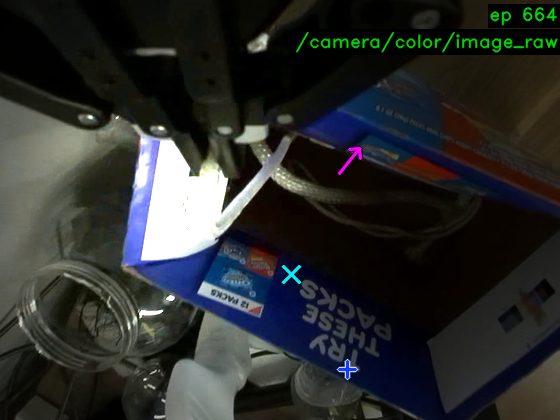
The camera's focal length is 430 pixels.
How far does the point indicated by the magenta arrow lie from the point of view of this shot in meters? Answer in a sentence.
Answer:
The depth is 0.243 meters.
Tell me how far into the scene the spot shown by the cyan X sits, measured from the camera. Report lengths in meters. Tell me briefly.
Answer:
Roughly 0.331 meters.
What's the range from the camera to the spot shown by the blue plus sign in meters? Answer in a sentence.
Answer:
I'd say 0.279 meters.
